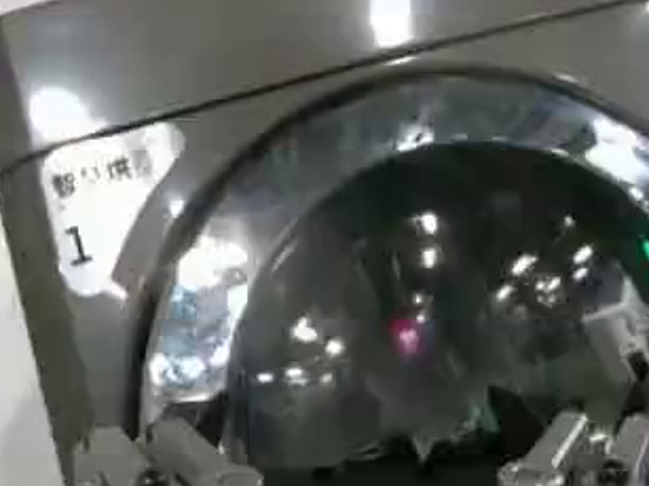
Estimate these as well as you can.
Less than 31 inches from the camera: is that where point 1,351 is? Return JSON.
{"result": false}
What's the depth to point 316,237? [inches] A rough figure will do. Return JSON.
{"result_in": 22}
From where this photo was taken, how far away is point 411,47? [inches] A rough figure will do. Return JSON.
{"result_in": 25}
I'm checking: point 49,151 further than 10 inches from the camera? Return JSON.
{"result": true}
10 inches — is point 542,115 closer than that to the camera? Return JSON.
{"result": false}
